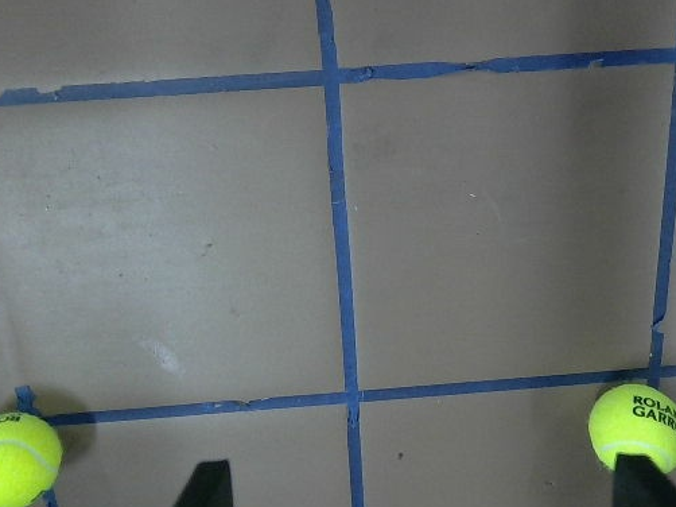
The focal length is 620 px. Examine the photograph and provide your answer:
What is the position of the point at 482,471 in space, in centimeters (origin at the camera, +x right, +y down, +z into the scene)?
(11.8, 17.7, 50.3)

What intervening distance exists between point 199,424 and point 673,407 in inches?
13.95

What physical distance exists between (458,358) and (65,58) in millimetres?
342

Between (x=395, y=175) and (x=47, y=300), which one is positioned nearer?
(x=395, y=175)

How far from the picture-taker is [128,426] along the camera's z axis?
48.9 cm

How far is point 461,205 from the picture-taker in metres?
0.43

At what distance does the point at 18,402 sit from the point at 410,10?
0.40 metres

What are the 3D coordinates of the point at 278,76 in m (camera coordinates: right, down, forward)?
(-0.039, -0.116, 0.409)

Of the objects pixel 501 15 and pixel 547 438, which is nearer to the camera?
pixel 501 15

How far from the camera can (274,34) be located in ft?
1.31

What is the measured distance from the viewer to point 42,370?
47.4 cm

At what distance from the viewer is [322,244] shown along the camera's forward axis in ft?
1.46

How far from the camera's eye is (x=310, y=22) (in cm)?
39.8

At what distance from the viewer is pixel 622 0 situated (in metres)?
0.39

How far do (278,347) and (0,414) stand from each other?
0.707 feet

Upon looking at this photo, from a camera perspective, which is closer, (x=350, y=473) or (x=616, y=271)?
(x=616, y=271)

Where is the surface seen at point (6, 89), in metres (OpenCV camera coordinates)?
(-0.214, -0.106, 0.412)

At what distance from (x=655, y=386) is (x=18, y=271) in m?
0.48

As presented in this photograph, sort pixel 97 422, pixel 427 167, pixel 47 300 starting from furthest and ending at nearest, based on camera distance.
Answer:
pixel 97 422 > pixel 47 300 > pixel 427 167

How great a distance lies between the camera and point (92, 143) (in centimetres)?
42.3

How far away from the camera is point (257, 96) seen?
0.41 meters

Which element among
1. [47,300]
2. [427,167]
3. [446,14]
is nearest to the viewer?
[446,14]

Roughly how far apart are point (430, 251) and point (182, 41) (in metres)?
0.22
